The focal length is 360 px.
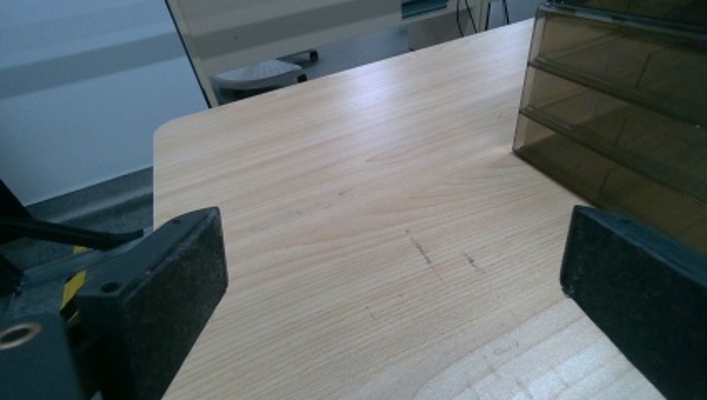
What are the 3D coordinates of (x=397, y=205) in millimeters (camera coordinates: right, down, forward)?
(29, 4, 238)

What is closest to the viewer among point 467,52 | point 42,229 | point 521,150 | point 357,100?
point 521,150

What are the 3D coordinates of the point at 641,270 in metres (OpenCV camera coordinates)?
(0.057, 0.014, 0.071)

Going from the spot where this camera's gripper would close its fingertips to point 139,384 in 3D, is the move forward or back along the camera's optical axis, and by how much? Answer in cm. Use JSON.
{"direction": "back", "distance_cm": 5.3}

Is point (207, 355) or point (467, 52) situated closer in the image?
point (207, 355)

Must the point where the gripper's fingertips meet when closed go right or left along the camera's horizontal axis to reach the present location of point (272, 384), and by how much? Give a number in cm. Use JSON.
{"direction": "left", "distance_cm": 4.6}

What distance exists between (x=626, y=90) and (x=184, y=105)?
1.259 m

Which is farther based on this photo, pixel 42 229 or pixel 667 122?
pixel 42 229

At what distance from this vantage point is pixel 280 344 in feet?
0.572

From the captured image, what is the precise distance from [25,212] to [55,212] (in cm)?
21.9

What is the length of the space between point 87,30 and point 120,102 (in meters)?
0.204

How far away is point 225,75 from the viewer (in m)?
1.731

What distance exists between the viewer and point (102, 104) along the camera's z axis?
3.567ft

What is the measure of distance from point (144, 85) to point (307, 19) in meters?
0.581

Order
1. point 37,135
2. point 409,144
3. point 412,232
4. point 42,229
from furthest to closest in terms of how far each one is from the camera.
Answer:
point 37,135 > point 42,229 > point 409,144 > point 412,232

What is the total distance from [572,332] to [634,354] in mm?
103

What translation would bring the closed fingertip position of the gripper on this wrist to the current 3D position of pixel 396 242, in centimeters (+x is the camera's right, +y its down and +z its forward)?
(1.5, 1.8, 10.1)

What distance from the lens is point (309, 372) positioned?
162 millimetres

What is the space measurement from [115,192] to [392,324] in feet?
4.226

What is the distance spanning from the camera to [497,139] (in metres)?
0.284

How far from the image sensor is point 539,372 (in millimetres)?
151

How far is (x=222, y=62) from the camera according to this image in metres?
1.216

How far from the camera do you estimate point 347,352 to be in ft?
0.549

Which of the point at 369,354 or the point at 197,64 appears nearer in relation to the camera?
the point at 369,354

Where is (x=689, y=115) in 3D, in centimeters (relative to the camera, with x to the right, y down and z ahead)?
(14.7, -3.7, 15.7)

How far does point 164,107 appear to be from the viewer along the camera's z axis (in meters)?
1.168

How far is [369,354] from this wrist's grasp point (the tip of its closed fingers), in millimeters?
82
